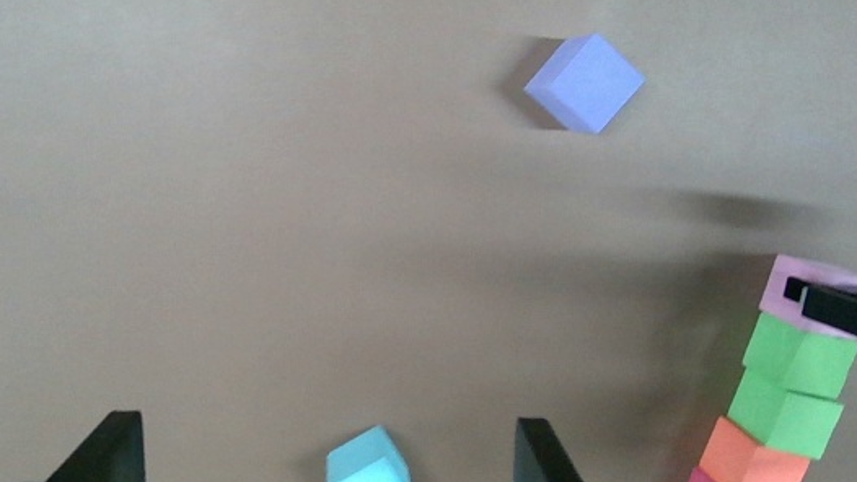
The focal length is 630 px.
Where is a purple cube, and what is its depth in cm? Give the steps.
Position in the image: (584, 85)
Edge pixels: (553, 55), (618, 112)
Span in the image = sqrt((618 - 553)^2 + (112 - 55)^2) = 86 px
True span ≈ 7.5 cm
Depth = focal length * true span / span in the image = 630 * 7.5 / 86 = 54.9 cm
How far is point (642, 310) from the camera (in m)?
0.631
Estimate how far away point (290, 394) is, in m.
0.626
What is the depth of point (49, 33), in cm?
54.7
